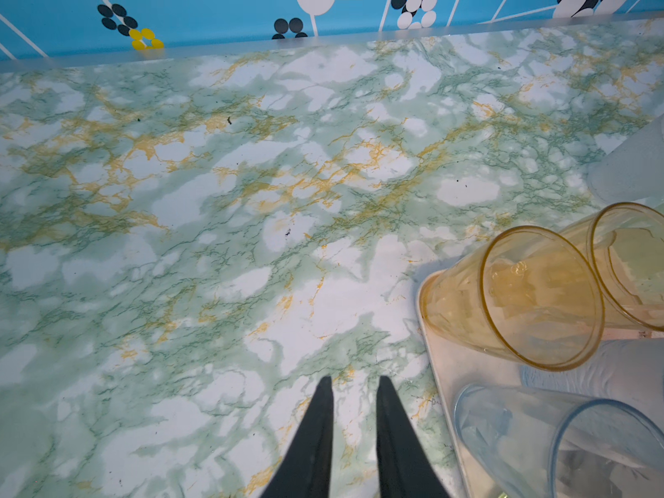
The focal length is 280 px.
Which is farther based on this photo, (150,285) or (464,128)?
(464,128)

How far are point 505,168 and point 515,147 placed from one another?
37 millimetres

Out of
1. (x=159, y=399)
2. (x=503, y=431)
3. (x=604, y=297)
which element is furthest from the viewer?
(x=159, y=399)

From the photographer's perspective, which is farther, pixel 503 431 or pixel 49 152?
pixel 49 152

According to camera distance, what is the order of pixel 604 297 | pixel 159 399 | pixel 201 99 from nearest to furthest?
pixel 604 297 < pixel 159 399 < pixel 201 99

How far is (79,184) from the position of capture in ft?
1.068

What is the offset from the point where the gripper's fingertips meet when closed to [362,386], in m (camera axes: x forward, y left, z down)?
(0.187, -0.025, 0.082)

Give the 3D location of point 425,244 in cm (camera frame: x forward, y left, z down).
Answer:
(32.1, -11.2, -0.6)

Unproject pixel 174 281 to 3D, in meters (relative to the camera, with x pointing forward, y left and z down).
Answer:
(0.304, 0.161, 0.030)

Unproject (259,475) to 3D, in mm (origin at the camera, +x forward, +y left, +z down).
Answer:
(266, 62, 186)

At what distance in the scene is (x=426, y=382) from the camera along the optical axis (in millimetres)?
286

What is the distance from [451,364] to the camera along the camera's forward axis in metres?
0.288

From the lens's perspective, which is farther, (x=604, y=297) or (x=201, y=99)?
(x=201, y=99)

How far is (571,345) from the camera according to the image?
0.168 meters

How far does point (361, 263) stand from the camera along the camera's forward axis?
31.4cm

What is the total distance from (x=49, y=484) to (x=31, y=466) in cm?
2.1

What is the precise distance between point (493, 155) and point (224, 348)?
0.388 meters

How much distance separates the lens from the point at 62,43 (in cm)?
37.7

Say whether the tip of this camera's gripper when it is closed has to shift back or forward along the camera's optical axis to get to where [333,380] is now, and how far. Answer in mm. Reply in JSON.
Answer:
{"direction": "forward", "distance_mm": 188}

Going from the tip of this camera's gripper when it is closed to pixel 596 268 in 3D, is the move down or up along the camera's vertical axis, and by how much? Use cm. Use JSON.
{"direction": "up", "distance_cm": 3.3}

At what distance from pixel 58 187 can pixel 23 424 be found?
0.211 m

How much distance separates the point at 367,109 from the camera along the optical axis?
0.363 meters

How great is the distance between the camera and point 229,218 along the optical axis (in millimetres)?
322

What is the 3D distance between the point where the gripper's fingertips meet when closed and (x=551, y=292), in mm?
188

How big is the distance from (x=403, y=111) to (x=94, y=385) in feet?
1.424

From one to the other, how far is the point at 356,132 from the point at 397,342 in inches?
9.61

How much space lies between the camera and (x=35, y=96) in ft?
1.148
